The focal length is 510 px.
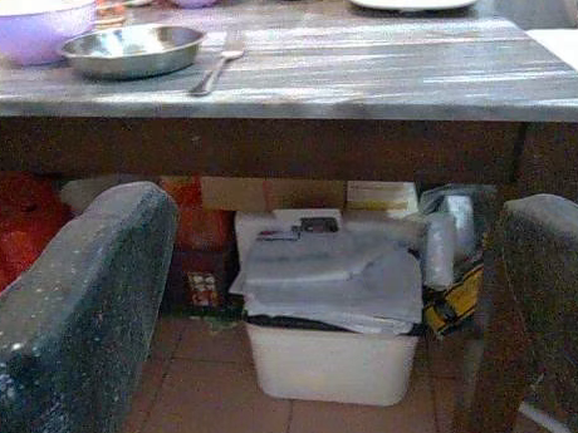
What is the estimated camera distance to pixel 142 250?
8.4 cm

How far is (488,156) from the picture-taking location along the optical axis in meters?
0.463

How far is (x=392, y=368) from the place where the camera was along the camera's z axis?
0.933m

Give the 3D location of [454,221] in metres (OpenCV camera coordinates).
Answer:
(0.331, 0.008, 1.013)

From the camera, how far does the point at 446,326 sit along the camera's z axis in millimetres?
1068

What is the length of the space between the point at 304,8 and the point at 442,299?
62.0 centimetres

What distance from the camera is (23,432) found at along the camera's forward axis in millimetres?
57

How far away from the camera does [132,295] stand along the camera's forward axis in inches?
3.12

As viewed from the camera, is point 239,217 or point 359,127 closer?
point 359,127

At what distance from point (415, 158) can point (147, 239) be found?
1.373 ft

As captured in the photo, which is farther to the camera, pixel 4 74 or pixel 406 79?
pixel 4 74

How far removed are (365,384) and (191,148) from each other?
2.130 ft

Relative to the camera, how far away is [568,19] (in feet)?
3.324

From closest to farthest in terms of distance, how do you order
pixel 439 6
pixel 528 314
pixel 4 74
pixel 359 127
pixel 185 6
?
pixel 528 314
pixel 359 127
pixel 4 74
pixel 439 6
pixel 185 6

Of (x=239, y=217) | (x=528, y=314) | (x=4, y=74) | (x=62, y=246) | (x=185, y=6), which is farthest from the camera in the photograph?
(x=239, y=217)

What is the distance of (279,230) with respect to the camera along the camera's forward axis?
1.046m

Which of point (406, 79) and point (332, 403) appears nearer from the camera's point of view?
point (406, 79)

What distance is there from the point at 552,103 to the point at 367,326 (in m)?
0.547

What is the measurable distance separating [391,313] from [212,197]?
439 mm

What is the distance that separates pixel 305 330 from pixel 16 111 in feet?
1.940

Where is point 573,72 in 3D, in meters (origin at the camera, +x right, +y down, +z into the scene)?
(0.279, -0.142, 0.482)

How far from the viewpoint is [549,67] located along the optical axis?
0.502m

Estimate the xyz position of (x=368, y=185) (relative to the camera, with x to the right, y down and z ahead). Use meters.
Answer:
(0.165, -0.067, 1.048)
